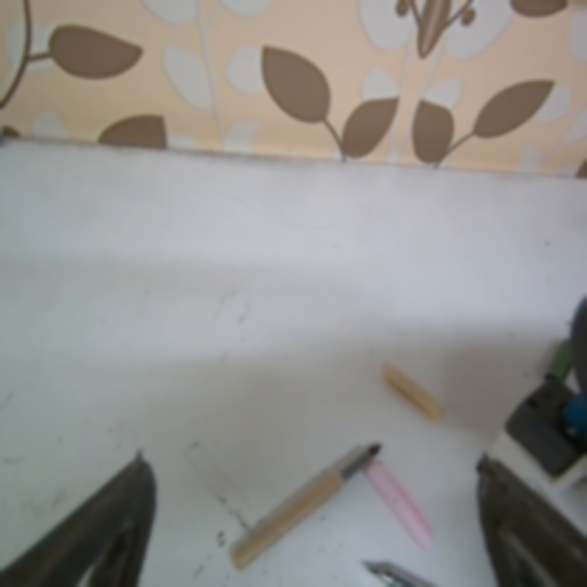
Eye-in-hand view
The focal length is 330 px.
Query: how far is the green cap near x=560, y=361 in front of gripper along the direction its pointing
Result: around 19.5 centimeters
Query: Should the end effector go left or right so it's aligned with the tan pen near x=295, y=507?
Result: left
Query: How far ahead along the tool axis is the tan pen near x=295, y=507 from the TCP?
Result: around 7.7 centimeters
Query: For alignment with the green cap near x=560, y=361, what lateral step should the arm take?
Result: right by 24.2 centimeters
